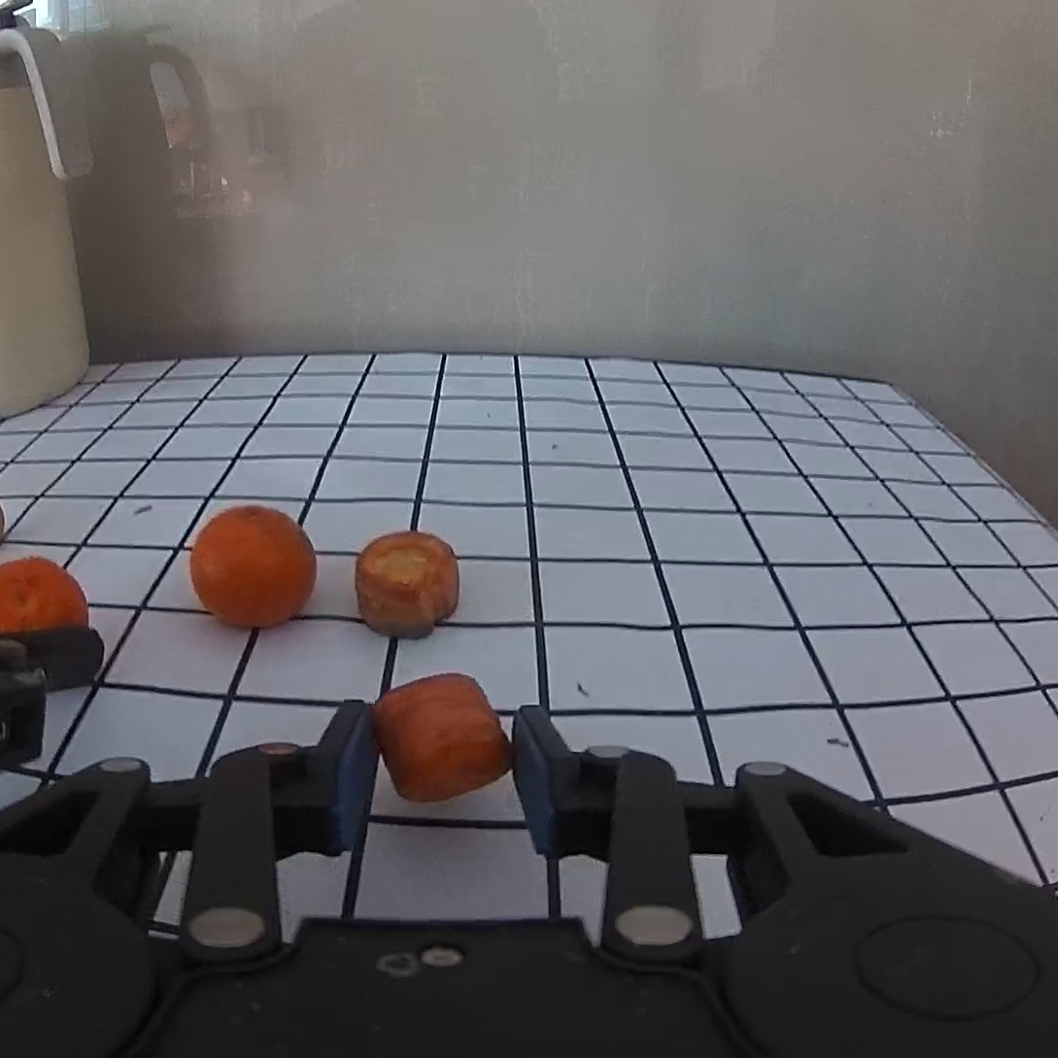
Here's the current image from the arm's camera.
Starting from the middle of the photo, should the arm slide left or right to touch the black grid?
A) left B) right

B

Would a stick that only spans the distance from the camera to the black grid be long enough to touch the orange-red fruit at column 441, row 737 from the camera?
A) yes B) no

A

Starting at the small orange fruit at column 253, row 558 in the picture, which direction, left or right, leads horizontally to the orange-red fruit at column 441, row 737?
A) right B) left

A

For an arm entering from the left edge of the camera's view, which of the black grid or the small orange fruit at column 253, row 558 is first in line?
A) the small orange fruit B) the black grid

A

Starting at the camera, which would the arm touch after the shorter straight move, the black grid or the orange-red fruit at column 441, row 737?
A) the black grid B) the orange-red fruit

B

